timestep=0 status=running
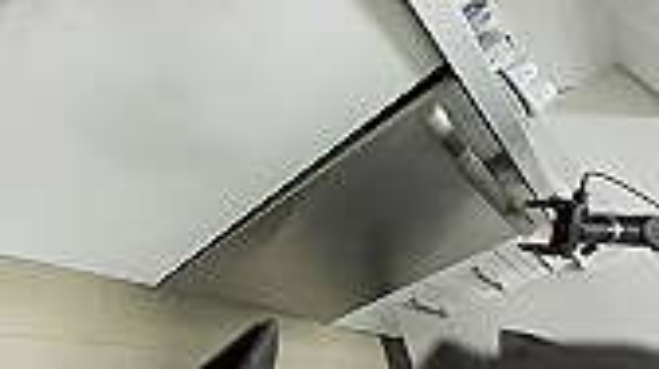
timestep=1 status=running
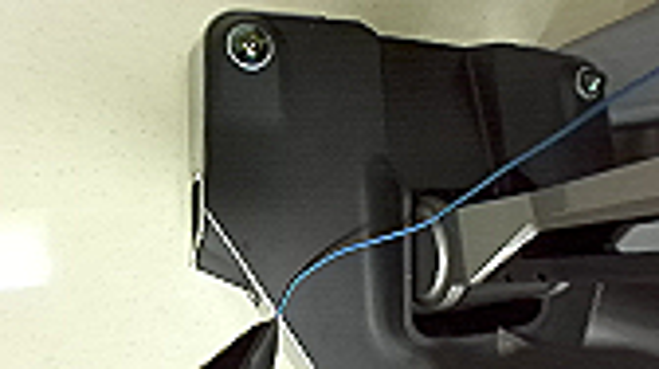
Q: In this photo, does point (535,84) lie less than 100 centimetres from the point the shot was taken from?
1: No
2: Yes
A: 2: Yes
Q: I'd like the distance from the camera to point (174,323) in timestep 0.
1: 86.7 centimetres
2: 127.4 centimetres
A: 1: 86.7 centimetres
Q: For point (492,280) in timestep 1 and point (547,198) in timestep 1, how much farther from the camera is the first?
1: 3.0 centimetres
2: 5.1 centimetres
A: 2: 5.1 centimetres
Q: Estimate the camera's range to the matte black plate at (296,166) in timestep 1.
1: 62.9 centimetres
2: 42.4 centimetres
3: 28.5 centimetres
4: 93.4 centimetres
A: 2: 42.4 centimetres
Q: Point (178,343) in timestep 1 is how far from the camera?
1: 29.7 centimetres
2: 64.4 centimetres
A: 2: 64.4 centimetres
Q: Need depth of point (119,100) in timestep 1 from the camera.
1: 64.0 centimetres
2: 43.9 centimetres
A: 1: 64.0 centimetres
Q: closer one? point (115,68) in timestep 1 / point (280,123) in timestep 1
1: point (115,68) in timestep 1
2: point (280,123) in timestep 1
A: 2: point (280,123) in timestep 1
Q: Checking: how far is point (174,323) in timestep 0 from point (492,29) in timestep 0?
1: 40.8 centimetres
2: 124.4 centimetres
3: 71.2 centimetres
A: 2: 124.4 centimetres
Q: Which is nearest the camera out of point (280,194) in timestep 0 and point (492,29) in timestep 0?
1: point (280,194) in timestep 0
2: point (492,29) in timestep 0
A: 1: point (280,194) in timestep 0
